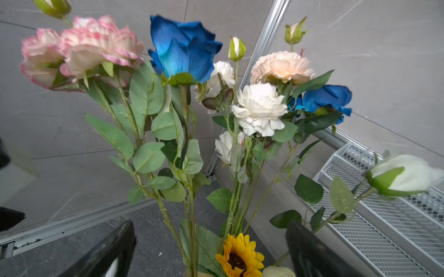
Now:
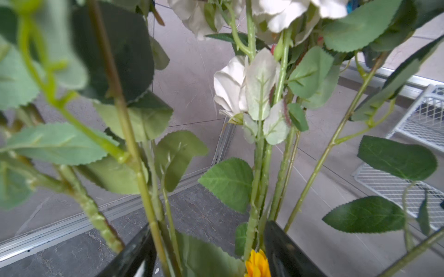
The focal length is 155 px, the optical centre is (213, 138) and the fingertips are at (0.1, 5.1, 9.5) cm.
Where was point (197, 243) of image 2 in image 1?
[200, 228]
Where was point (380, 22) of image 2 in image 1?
[292, 131]
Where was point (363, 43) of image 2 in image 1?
[286, 138]
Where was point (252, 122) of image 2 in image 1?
[232, 171]
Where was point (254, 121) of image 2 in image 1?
[233, 171]
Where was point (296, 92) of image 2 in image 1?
[256, 155]
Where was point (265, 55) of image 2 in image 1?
[239, 146]
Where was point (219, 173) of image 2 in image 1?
[215, 195]
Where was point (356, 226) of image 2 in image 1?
[284, 225]
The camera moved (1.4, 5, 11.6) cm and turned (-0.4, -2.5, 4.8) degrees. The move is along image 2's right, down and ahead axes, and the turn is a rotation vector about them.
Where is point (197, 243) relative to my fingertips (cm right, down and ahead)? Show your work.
Same point in image 1: (200, 228)
Lens distortion: small
Corrected for the turn = (200, 228) rotated by (0.4, 2.5, -4.8) degrees = (214, 227)
Parallax in x = 214 - 197 = 17 px
Pixels from centre = 214 - 213 = 1 px
Depth = (focal length * move right - pixels from centre * move ahead) / parallax = (155 * 1.4 - 1 * 11.6) / 17 = (217 - 11.6) / 17 = 205.4 / 17 = 12.1 cm
Right of the camera ~ -1.3 cm
Down from the camera ~ 7.6 cm
Offset = (right, down, depth) - fingertips = (-1.3, 7.6, 12.1) - (0.1, 5.1, 9.5) = (-1.4, 2.5, 2.6) cm
Between the fingers? no
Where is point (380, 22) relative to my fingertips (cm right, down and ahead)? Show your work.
Same point in image 1: (292, 131)
Lens distortion: small, but non-square pixels can throw off triangulation
Estimated depth ~ 9.1 cm
Right of the camera ~ 9.8 cm
Down from the camera ~ -6.4 cm
Offset = (right, down, depth) - fingertips = (9.8, -6.4, 9.1) - (0.1, 5.1, 9.5) = (9.7, -11.5, -0.4) cm
Between the fingers? no
